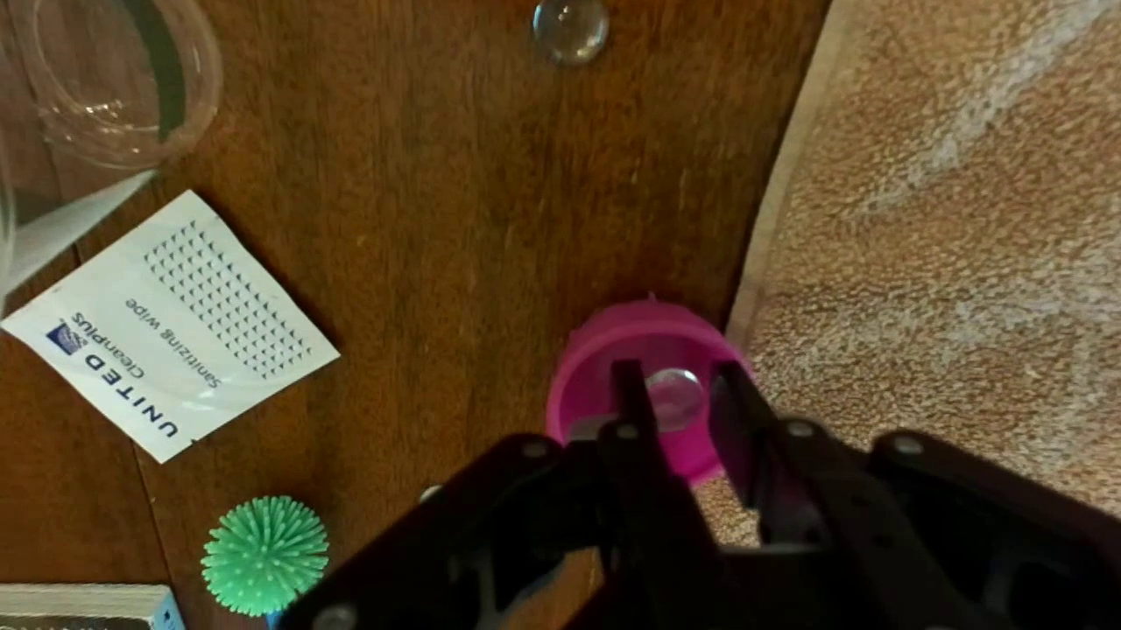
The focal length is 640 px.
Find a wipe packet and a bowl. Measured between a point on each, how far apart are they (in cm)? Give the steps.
Wipe packet: at (174, 327), depth ~ 20.1 cm
Bowl: at (649, 327), depth ~ 17.1 cm
Offset in the image plane ~ 14.4 cm
Depth offset = 20.1 - 17.1 = 3.0 cm
Straight-line distance = sqrt(offset in the image plane**2 + depth offset**2) = sqrt(14.4**2 + 3.0**2) = 14.7 cm
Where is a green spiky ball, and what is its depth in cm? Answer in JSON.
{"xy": [265, 556], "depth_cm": 21.3}
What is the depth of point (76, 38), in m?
0.165
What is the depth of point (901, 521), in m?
0.093
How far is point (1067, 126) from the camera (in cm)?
17.5
